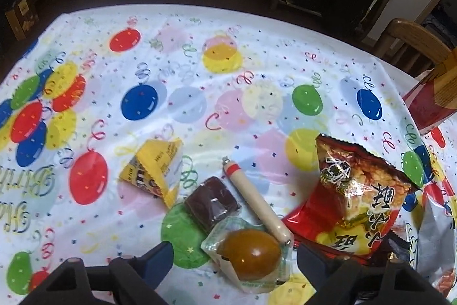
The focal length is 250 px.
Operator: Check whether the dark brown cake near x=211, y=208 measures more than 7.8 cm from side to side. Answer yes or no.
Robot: No.
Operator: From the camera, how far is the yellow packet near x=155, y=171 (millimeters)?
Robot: About 159 mm.
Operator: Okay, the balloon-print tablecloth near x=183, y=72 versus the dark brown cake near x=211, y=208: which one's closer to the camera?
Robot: The dark brown cake.
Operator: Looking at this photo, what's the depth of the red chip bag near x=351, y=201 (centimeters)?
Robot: About 15.9 cm.
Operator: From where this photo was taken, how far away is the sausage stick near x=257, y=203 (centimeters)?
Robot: About 19.4 cm.
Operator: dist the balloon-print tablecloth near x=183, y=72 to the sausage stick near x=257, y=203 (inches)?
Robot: About 6.3 in.
